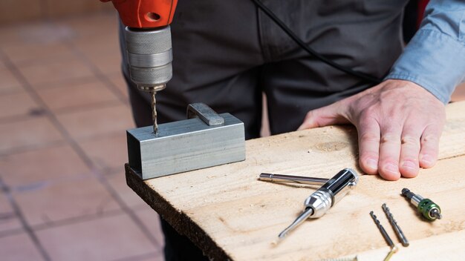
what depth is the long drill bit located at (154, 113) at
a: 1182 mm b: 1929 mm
a

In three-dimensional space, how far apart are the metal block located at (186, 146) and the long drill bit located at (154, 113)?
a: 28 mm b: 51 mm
b

